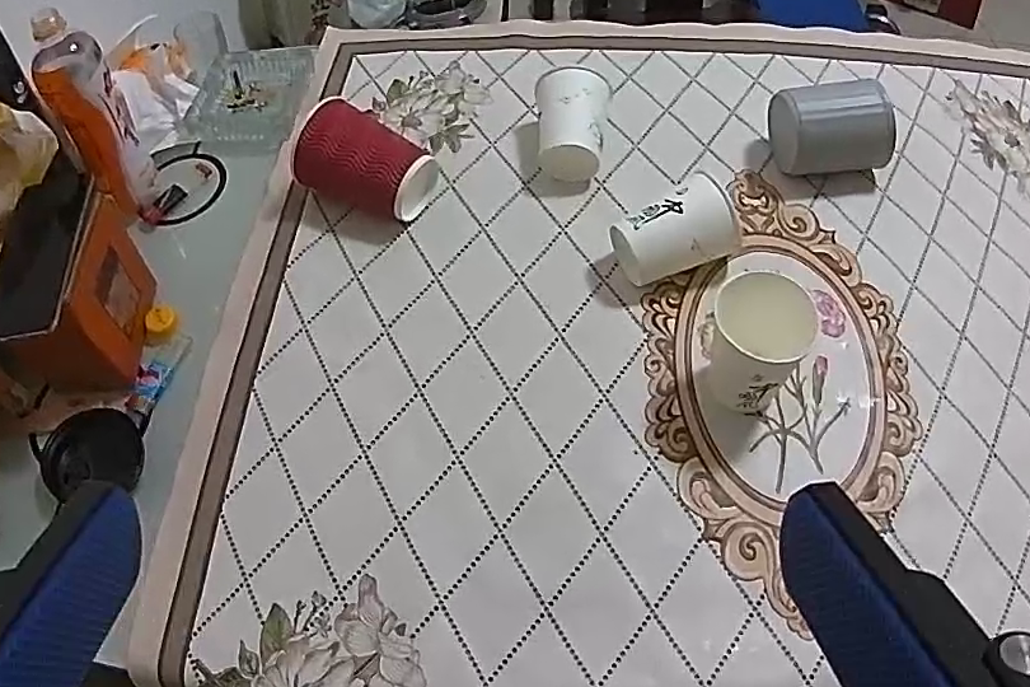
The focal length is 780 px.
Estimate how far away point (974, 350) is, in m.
0.531
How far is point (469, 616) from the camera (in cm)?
46.1
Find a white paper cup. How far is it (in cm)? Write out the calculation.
Position in the image: (686, 230)
Edges: (614, 254), (731, 207)
Size in the image = √((731 - 614)² + (254 - 207)²) = 126 px
Real size ≈ 9.8 cm
Distance from the camera = focal length · real size / size in the image = 780 · 9.8 / 126 = 60.7 cm
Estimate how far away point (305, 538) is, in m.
0.505
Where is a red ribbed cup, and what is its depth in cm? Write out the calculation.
Position in the image: (346, 157)
Edges: (300, 130), (428, 201)
Size in the image = √((428 - 300)² + (201 - 130)²) = 146 px
Real size ≈ 12.7 cm
Distance from the camera = focal length · real size / size in the image = 780 · 12.7 / 146 = 67.8 cm
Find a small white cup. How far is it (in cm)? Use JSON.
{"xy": [763, 328], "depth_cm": 47.6}
